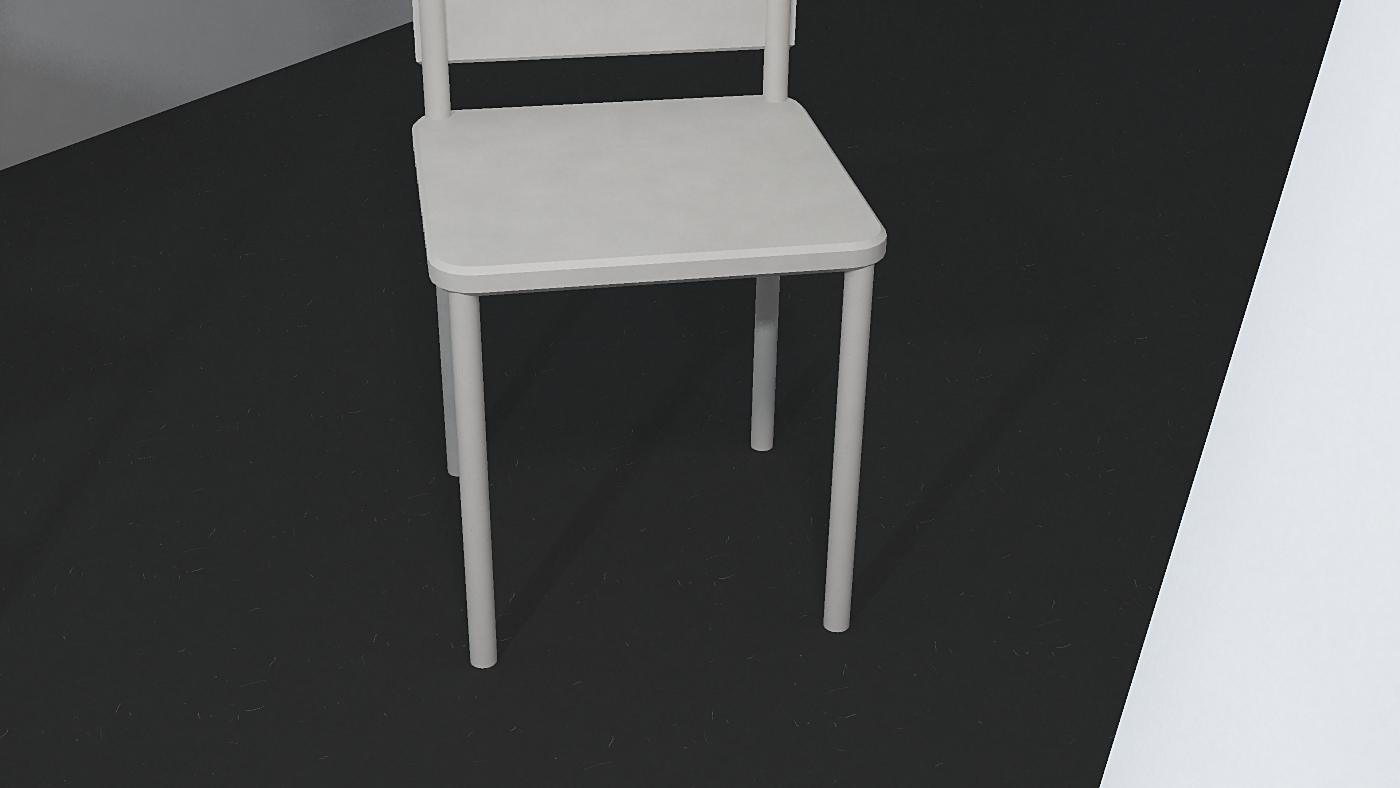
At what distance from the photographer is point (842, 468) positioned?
5.981ft

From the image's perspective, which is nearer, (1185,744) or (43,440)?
(1185,744)

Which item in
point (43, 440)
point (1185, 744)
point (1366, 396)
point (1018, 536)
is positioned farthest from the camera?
point (43, 440)

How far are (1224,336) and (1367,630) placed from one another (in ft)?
8.23

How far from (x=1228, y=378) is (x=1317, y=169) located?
2.2 cm

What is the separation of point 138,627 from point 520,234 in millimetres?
625

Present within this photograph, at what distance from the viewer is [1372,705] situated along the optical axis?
0.441ft

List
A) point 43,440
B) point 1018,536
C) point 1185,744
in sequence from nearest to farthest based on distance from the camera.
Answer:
point 1185,744 < point 1018,536 < point 43,440

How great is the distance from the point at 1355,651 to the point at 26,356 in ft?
8.19

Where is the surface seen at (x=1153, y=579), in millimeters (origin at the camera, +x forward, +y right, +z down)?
(2018, 511, 209)

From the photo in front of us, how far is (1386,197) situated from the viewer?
12.4 cm

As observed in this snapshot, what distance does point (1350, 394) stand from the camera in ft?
0.42

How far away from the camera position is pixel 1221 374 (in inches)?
96.16

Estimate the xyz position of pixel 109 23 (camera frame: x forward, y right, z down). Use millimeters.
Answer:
(3099, -1022, -642)

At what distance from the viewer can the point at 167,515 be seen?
2101mm

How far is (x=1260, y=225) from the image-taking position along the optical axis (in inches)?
113.48

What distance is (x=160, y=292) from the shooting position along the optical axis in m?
2.61

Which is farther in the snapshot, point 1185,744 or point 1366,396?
point 1185,744

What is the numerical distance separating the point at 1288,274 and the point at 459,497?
6.687 ft

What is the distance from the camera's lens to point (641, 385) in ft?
7.84

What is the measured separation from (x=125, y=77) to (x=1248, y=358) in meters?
3.25

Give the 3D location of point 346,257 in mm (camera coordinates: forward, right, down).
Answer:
(2725, -538, -208)

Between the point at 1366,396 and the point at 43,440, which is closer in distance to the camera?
the point at 1366,396
